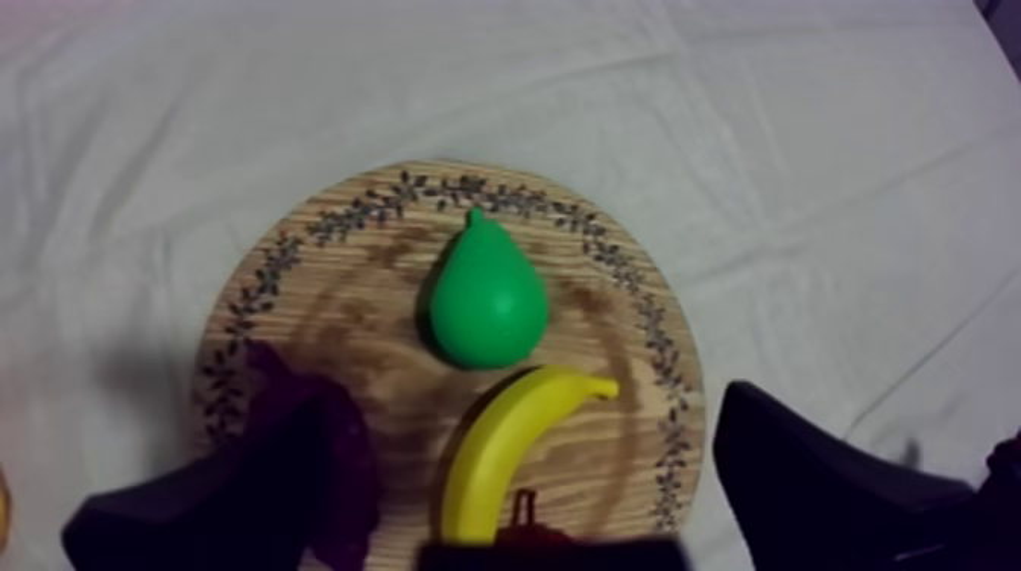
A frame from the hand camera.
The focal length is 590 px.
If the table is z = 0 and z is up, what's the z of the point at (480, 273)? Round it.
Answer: 6 cm
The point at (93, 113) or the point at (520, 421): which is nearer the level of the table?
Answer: the point at (93, 113)
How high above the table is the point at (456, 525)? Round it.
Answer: 3 cm
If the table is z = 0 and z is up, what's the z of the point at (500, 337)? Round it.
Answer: 5 cm
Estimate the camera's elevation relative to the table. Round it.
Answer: 36 cm
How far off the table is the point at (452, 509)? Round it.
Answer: 3 cm
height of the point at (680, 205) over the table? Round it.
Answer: 0 cm
